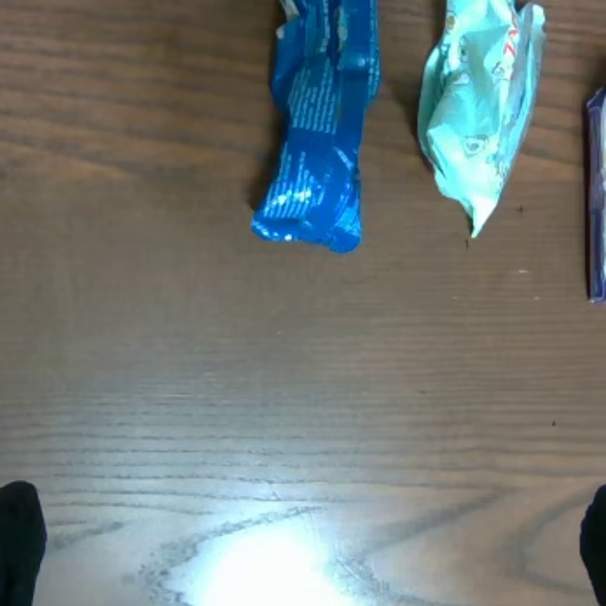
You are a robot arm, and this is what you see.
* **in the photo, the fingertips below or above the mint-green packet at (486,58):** below
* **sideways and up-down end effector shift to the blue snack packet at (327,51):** right 1 centimeter, up 7 centimeters
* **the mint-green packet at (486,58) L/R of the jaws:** right
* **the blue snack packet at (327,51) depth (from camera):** 28 centimeters
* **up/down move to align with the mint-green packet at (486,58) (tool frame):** up 6 centimeters
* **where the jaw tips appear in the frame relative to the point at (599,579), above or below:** above
